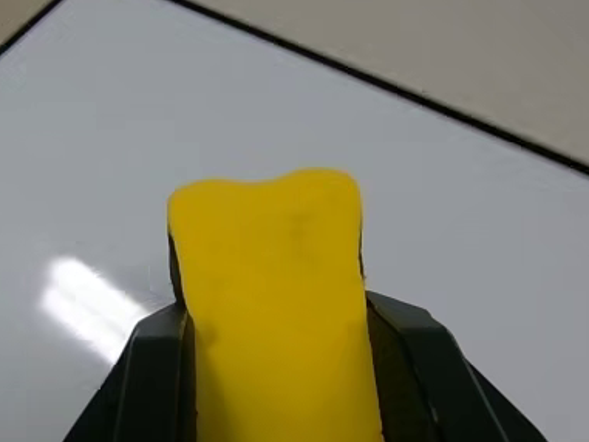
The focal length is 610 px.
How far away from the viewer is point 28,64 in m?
0.22

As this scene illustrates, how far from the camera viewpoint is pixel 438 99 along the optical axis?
0.21 metres

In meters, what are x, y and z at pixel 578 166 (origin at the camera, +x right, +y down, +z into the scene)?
(0.084, -0.016, 0.194)

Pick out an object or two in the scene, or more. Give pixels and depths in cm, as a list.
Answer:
- eraser (279, 360): 9.0 cm

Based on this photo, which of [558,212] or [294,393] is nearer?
[294,393]

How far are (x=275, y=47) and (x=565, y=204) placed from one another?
0.354 ft

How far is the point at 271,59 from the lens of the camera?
0.22 m

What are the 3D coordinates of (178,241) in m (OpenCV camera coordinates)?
(-0.020, 0.004, 0.102)

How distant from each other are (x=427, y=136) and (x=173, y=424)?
0.497 feet

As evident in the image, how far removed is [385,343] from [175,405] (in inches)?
1.29

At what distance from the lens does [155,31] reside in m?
0.23

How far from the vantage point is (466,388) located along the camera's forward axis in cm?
7.4

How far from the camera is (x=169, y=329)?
0.275 feet

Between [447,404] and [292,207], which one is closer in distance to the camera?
[447,404]

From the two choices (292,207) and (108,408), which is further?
(292,207)

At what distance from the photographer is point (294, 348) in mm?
91

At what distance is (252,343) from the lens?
9.1 centimetres
